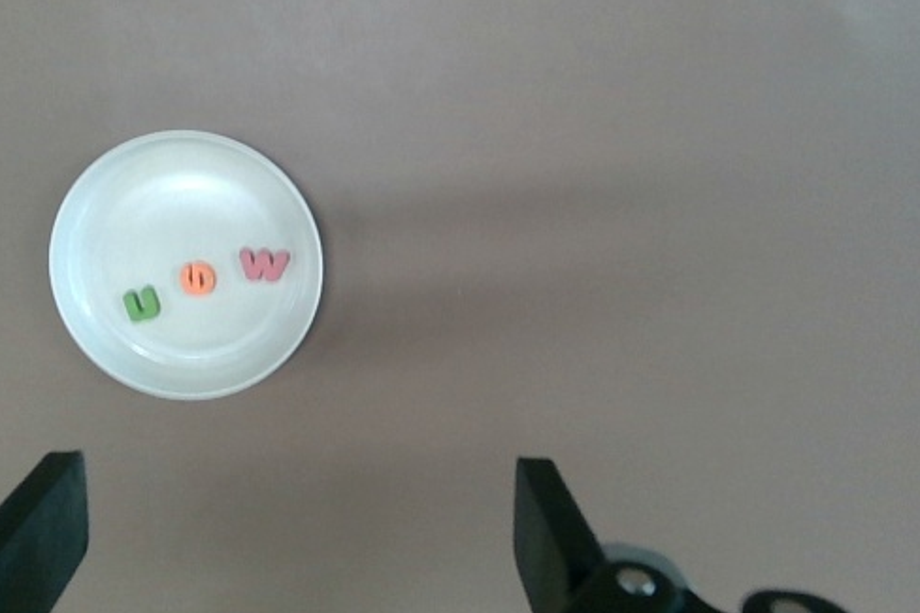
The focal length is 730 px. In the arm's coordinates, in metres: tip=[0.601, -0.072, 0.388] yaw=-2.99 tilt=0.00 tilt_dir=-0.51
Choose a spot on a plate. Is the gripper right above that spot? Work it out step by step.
Plate: pixel (185, 246)
Spot straight below the gripper: (338, 227)
Error right in the image ≈ -0.114 m
Error up in the image ≈ -0.013 m
Image right, in the arm's axes = (cos(yaw), sin(yaw)) = (cos(-2.99), sin(-2.99)) = (-0.989, -0.151)
Image up, in the arm's axes = (-sin(yaw), cos(yaw)) = (0.151, -0.989)
Move = error right × image right + error up × image up = -0.114 × (-0.989, -0.151) + (-0.013) × (0.151, -0.989) = (0.111, 0.030) m
Goal = tip + move = (0.601, -0.072) + (0.111, 0.030) = (0.712, -0.042) m
Length of the move = √(0.111² + 0.030²) = 0.115 m
Lined up (within 0.02 m)? 0.115 ≥ 0.02, so no
